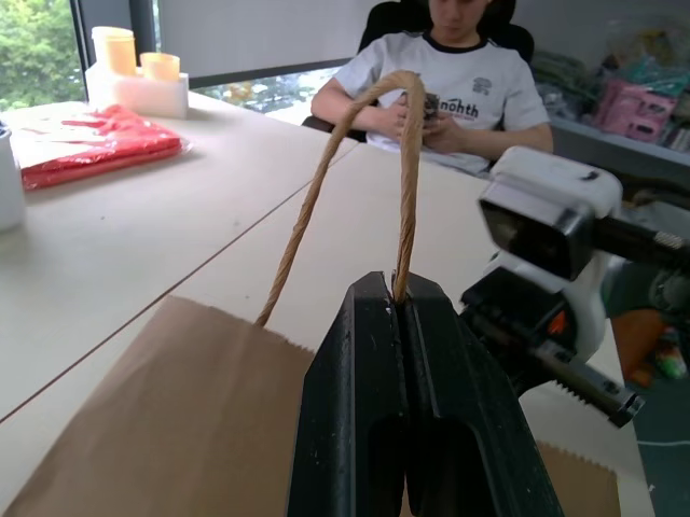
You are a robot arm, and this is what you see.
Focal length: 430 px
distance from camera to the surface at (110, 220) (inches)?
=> ~17.0 inches
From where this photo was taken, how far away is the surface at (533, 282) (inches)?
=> ~8.1 inches
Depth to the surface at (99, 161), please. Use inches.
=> ~19.4 inches
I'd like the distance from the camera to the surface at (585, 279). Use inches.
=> ~7.8 inches
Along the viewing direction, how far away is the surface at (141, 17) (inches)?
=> ~36.2 inches
